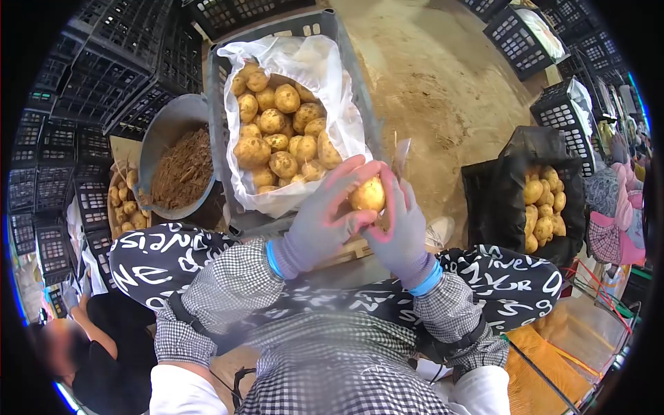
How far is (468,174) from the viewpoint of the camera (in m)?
0.644

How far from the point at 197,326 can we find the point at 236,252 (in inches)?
5.14

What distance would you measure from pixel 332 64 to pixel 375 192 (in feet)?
1.152

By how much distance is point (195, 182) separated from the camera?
0.598m

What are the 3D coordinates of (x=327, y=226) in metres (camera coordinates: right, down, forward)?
(-0.009, 0.016, 0.241)

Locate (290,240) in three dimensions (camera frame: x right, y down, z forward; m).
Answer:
(-0.054, 0.033, 0.247)

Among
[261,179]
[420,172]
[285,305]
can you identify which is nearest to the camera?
[285,305]

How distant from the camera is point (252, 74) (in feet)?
1.401

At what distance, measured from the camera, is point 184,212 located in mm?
536

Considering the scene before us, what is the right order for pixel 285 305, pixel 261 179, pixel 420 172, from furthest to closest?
1. pixel 420 172
2. pixel 261 179
3. pixel 285 305

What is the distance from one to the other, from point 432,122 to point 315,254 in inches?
25.16

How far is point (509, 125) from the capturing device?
673 mm

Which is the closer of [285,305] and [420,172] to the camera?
[285,305]

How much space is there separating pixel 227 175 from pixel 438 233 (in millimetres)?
607

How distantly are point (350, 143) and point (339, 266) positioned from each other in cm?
27.7

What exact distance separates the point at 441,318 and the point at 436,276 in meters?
0.062

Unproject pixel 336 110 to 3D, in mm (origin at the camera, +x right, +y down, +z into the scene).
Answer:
(1, -201, 392)

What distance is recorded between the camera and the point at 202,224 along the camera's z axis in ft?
2.295

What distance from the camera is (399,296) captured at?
37.1 cm

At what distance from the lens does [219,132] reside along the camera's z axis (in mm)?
397

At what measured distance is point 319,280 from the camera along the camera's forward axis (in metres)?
0.491
